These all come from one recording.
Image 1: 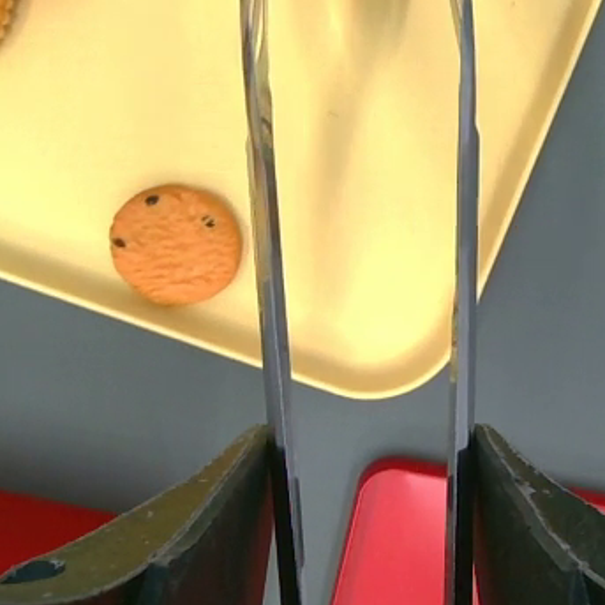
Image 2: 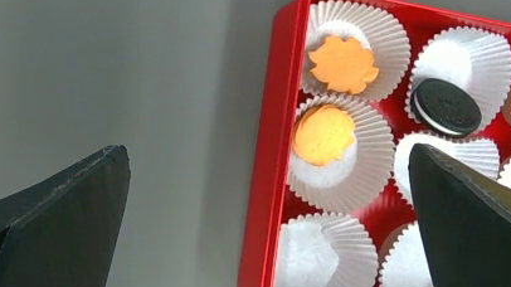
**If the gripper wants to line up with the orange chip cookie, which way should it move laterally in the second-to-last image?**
left

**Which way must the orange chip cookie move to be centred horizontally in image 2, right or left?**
left

